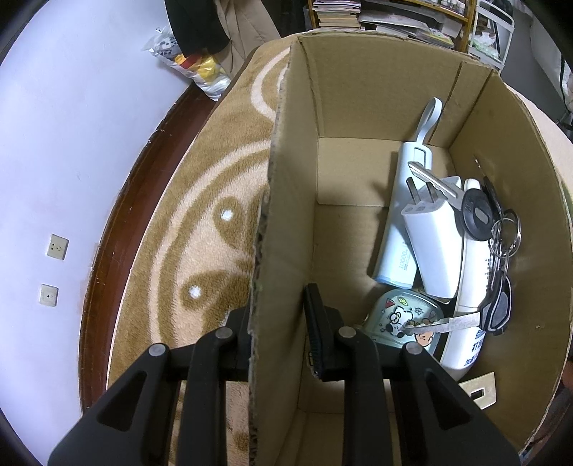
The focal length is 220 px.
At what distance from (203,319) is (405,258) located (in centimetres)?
16.7

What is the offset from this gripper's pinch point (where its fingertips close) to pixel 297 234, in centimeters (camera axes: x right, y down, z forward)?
(0.7, -3.5, -2.8)

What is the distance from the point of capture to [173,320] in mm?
182

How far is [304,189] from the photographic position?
0.117 m

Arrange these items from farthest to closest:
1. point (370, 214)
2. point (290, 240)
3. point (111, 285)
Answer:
point (111, 285) > point (370, 214) > point (290, 240)

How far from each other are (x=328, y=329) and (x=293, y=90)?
104 mm

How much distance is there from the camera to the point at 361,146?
0.574 ft

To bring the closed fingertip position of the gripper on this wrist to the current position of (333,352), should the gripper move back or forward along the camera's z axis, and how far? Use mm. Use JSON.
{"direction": "back", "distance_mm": 60}

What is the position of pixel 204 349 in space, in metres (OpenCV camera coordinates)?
(-0.027, 0.040, 0.066)

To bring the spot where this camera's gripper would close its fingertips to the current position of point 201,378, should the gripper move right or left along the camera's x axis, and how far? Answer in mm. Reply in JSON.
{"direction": "left", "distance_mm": 25}

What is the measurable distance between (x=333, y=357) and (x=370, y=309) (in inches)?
2.84

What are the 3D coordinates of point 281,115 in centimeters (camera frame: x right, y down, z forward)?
(-0.1, -4.4, 7.4)

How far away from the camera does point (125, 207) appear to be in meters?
0.768

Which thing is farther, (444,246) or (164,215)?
(164,215)

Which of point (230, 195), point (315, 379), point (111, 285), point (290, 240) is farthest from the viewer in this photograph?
point (111, 285)

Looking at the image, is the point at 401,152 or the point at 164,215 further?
the point at 164,215

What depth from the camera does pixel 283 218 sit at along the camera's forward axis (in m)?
0.078

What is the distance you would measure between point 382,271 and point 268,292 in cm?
8.9

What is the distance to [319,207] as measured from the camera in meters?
0.168

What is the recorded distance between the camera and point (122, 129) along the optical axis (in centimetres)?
64.5

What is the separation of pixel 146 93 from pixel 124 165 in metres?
0.326

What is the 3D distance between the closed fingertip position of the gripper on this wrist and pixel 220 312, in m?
0.076

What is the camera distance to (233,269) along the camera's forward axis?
18.4 cm

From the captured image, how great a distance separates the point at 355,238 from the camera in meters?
0.156

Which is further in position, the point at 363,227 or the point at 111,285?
the point at 111,285

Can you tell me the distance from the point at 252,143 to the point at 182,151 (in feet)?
2.682

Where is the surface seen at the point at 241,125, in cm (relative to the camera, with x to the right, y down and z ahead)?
(-4.9, -12.8, 23.6)
